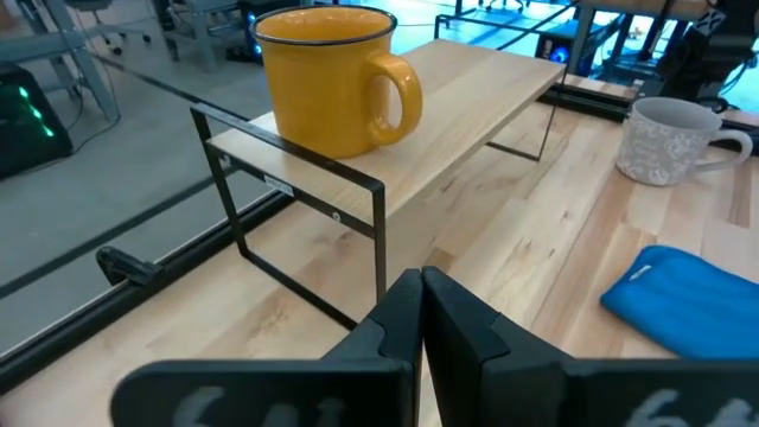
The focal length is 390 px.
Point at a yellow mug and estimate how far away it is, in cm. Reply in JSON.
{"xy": [325, 42], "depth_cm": 25.2}
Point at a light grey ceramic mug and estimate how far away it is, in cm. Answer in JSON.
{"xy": [668, 131], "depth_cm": 48.4}
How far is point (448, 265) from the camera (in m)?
0.431
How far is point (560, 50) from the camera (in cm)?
199.4
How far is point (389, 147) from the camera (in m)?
0.334
